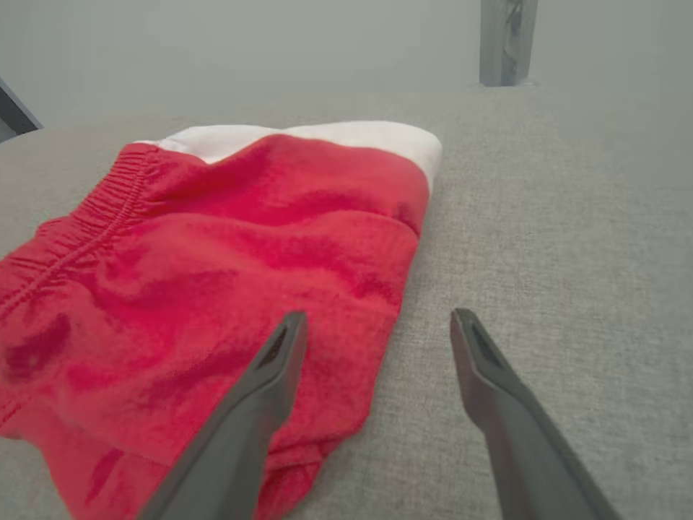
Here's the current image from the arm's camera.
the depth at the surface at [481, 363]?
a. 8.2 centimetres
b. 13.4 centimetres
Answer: a
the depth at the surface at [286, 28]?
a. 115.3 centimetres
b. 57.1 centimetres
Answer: b
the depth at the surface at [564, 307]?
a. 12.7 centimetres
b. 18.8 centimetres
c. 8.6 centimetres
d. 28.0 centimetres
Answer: a
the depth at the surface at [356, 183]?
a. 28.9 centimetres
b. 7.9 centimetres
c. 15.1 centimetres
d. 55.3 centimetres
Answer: c
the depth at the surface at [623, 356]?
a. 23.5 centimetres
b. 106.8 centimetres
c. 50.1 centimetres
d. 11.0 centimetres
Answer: d
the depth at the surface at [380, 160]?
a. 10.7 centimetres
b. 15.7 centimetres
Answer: b
